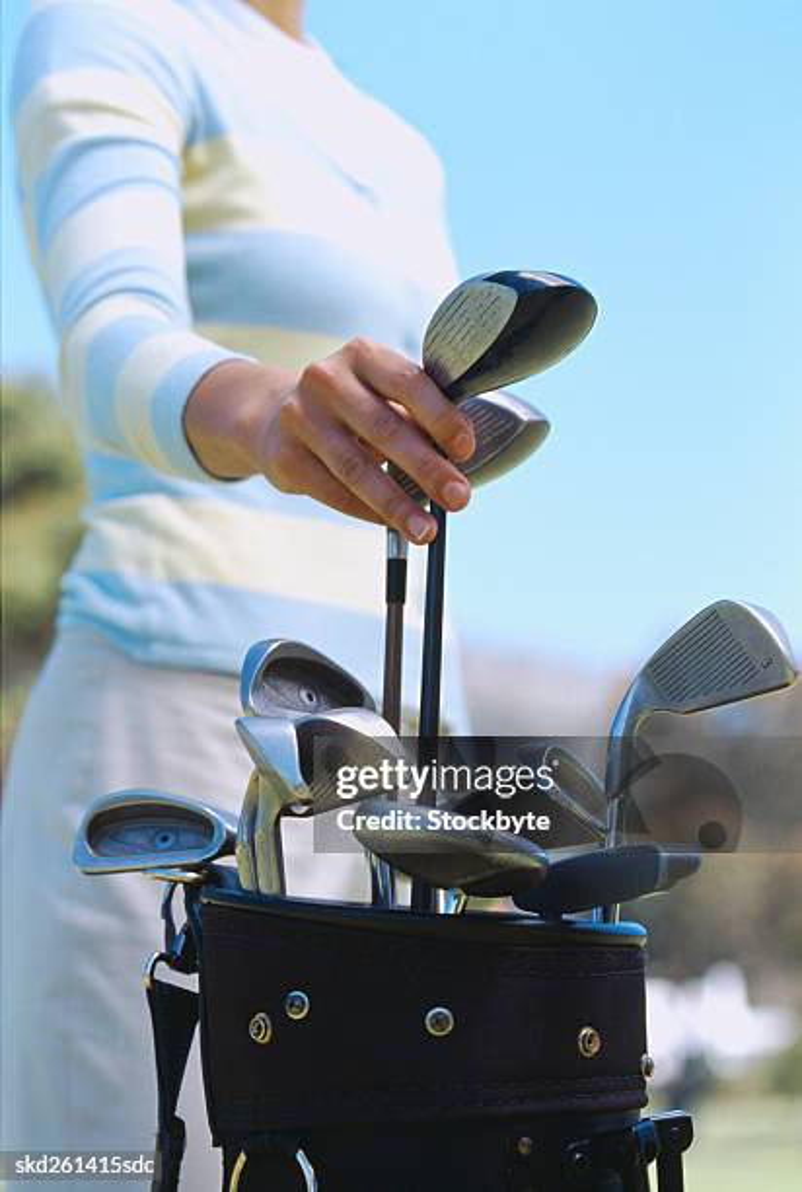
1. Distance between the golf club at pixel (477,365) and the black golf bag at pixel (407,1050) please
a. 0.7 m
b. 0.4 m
b
